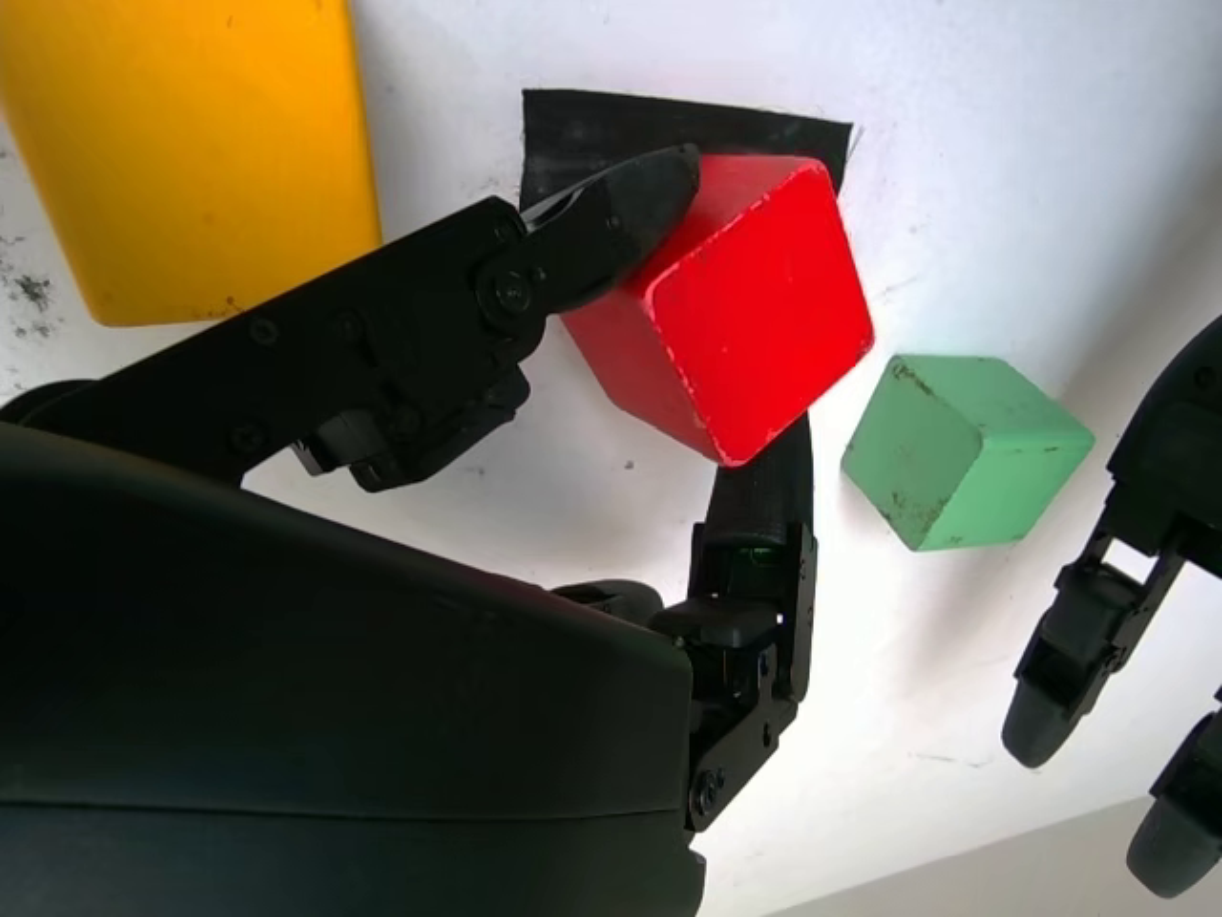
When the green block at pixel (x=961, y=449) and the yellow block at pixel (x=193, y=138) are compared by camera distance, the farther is the green block.
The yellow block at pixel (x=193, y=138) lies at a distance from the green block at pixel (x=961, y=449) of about 20.4 cm.
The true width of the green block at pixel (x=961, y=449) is 6.8 cm.
